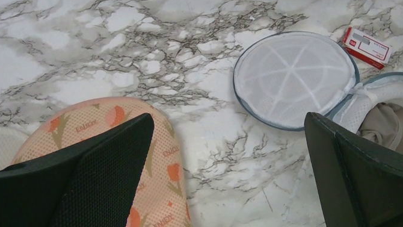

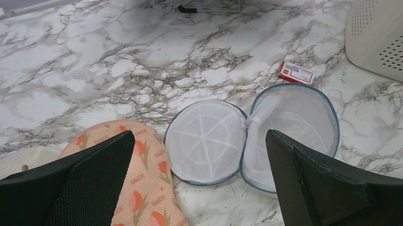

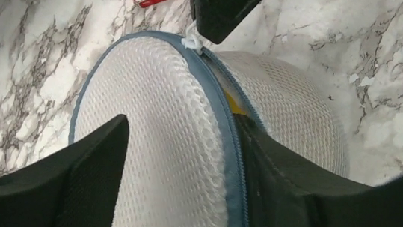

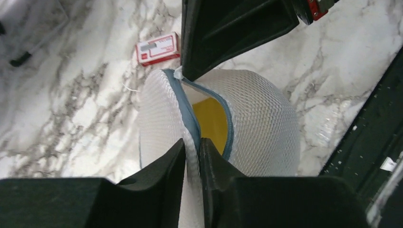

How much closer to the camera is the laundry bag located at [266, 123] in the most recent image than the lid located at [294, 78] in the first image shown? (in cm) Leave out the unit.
18.0
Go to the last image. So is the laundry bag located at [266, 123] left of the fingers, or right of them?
right
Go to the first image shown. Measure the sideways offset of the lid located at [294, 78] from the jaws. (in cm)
right by 7.9
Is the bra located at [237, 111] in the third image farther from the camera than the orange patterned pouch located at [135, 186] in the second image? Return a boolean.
false
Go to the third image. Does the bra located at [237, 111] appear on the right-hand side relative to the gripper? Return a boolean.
true
